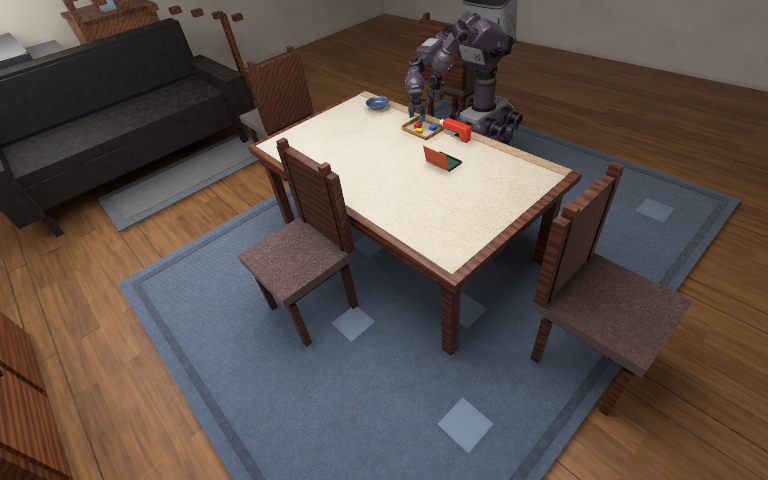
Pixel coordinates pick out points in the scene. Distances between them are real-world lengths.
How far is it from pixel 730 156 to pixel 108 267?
17.097 feet

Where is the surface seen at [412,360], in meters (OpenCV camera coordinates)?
(0.165, 0.699, 2.378)

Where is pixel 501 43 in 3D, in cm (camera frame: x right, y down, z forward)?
(75.3, -125.8, 262.4)

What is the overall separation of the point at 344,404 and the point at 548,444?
1.045 metres

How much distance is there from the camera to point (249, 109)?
415.4 centimetres

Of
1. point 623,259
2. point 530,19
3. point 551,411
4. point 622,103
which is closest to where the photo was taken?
point 551,411

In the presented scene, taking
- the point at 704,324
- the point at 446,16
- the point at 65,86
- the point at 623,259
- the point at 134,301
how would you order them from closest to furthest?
the point at 704,324 → the point at 623,259 → the point at 134,301 → the point at 65,86 → the point at 446,16

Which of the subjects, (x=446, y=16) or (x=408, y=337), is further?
(x=446, y=16)

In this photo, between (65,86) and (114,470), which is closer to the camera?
(114,470)

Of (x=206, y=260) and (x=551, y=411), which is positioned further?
(x=206, y=260)

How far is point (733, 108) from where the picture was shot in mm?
3981

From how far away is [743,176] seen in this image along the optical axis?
3.261 metres

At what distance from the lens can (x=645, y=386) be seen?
2.160m

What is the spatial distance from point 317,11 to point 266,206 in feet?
14.639

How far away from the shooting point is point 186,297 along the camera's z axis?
2915 mm

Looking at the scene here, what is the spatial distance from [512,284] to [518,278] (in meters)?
0.069

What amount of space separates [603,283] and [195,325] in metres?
2.464

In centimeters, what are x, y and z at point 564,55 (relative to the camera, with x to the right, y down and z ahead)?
(232.8, -237.9, 528.3)

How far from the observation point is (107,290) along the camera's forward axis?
3.087 meters

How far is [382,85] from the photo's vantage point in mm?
5204

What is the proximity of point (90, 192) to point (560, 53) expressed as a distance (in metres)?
5.729

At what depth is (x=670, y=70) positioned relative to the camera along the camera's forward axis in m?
4.652

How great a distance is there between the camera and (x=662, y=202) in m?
3.104
